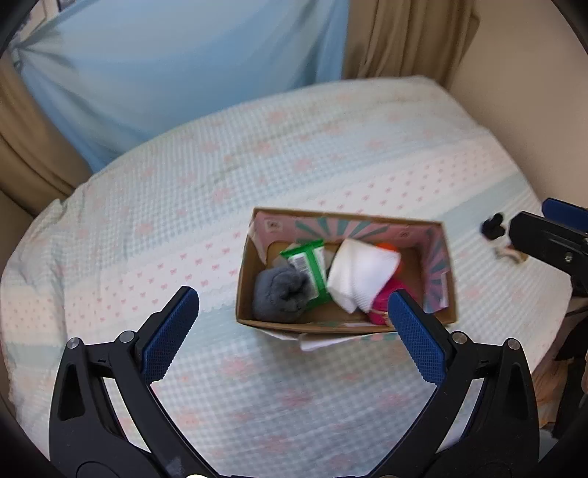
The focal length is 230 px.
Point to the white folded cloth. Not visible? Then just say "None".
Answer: [362, 274]
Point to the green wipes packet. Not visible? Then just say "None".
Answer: [309, 263]
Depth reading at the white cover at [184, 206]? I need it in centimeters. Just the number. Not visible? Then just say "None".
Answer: 47.3
